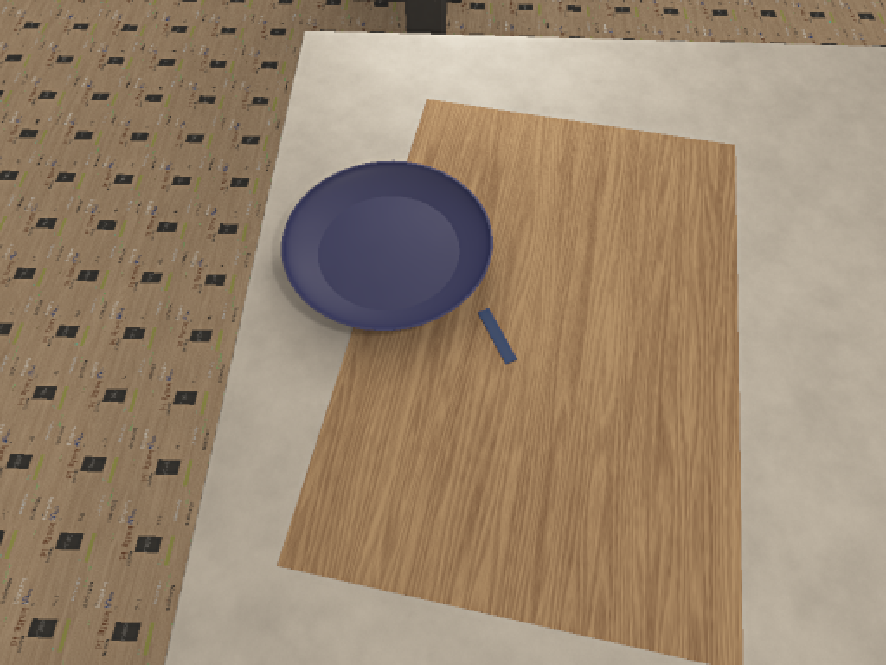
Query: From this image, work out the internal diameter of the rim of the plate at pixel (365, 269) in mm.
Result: 234 mm
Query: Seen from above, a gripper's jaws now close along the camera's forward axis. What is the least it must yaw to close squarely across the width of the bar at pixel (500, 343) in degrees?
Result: 66°
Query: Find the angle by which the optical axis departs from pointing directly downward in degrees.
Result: 29°
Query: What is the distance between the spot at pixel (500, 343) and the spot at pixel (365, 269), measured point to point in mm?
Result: 178 mm
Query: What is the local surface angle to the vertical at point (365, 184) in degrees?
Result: 63°
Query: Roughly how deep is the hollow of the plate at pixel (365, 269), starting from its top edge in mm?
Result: 21 mm
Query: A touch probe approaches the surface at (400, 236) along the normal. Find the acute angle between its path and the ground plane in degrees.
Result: 90°
